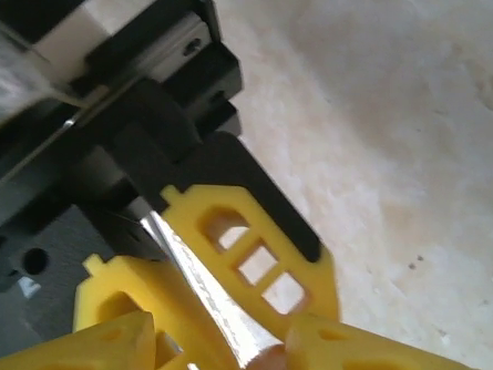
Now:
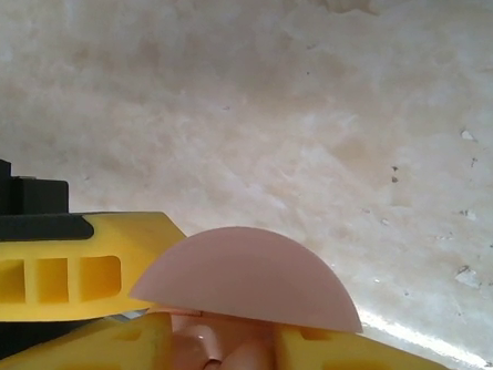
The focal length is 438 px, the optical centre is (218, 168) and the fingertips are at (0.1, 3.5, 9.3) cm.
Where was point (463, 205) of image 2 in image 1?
[447, 327]
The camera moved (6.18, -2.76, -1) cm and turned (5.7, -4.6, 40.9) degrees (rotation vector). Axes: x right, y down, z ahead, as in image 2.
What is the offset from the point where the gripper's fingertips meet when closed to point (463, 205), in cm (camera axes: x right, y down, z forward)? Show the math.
Same point in image 1: (447, 327)
Lens distortion: small
With the camera's turn undone = (447, 327) rotated by (-5.7, 4.6, -40.9) degrees = (566, 165)
Shift in x = 566 - 463 = 103 px
Pixels from centre = 566 - 218 = 348 px
Depth = (focal length × move right - pixels from centre × move ahead) / shift = (438 × 6.18 - 348 × (-1)) / 103 = (2706.84 - (-348)) / 103 = 3054.84 / 103 = 29.7 cm
Right of the camera ≈ 16.8 cm
Down from the camera ≈ 2.5 cm
Offset = (right, down, depth) - fingertips = (16.8, 2.5, 29.7) - (0.1, 3.5, 9.3) = (16.7, -1.0, 20.4) cm
Is that point where the fingertips would close? no
